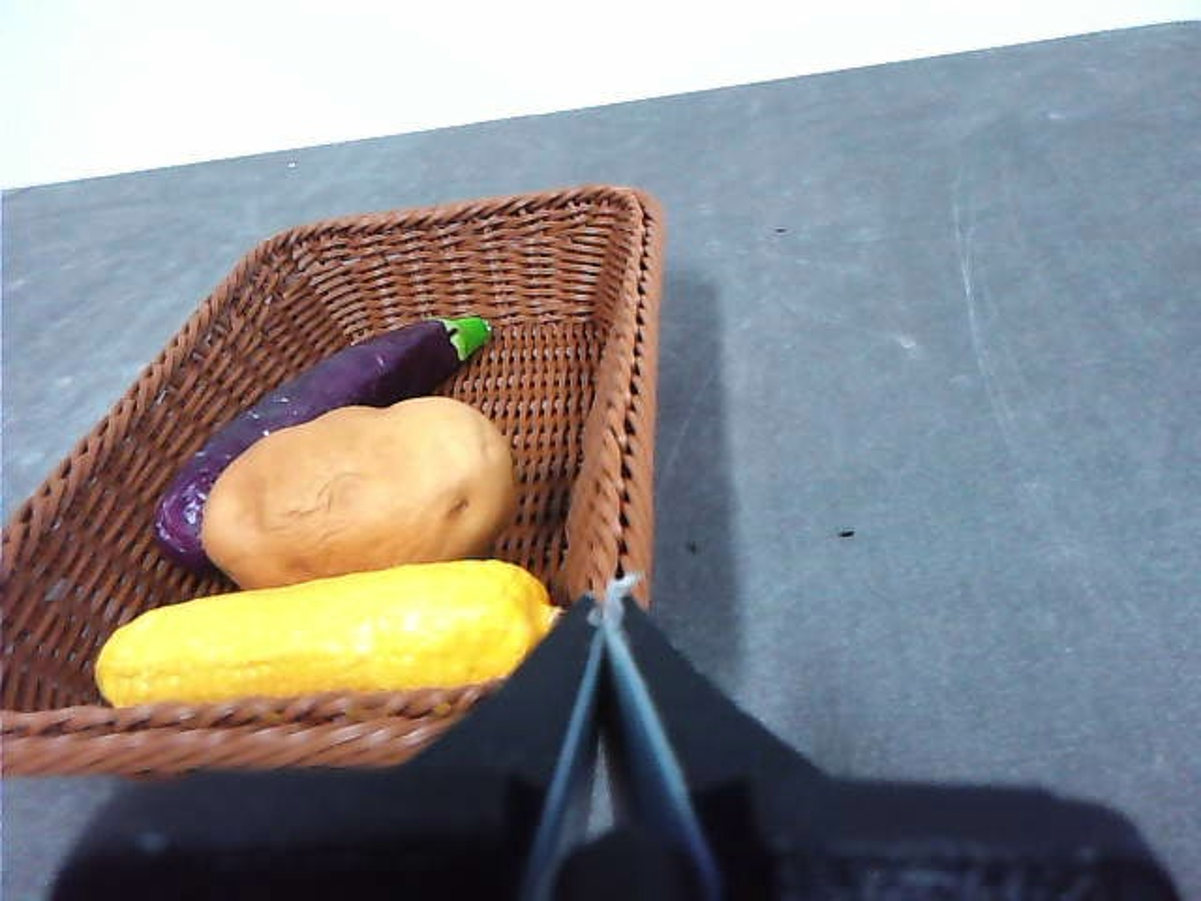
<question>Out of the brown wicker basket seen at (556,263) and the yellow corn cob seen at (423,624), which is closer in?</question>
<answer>the yellow corn cob</answer>
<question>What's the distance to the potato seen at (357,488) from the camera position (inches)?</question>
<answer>9.5 inches</answer>
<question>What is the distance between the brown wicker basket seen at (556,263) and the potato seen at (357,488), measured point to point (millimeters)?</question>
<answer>194 millimeters</answer>
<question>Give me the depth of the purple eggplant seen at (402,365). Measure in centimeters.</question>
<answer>34.0 centimeters</answer>
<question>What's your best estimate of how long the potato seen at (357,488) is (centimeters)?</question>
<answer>8.9 centimeters</answer>
